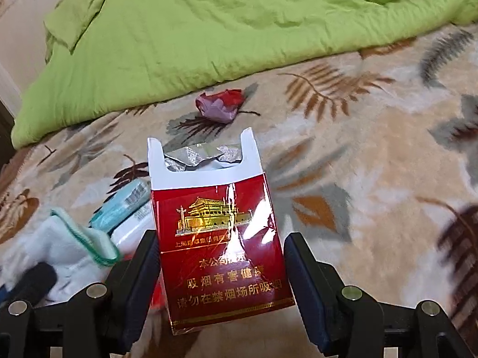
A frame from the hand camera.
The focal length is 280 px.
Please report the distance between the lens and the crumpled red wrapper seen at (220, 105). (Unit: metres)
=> 0.35 metres
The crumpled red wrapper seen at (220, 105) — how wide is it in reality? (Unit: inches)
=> 2 inches
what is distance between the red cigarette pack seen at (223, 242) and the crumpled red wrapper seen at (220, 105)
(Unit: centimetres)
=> 26 centimetres
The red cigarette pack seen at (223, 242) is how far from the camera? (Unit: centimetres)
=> 11 centimetres
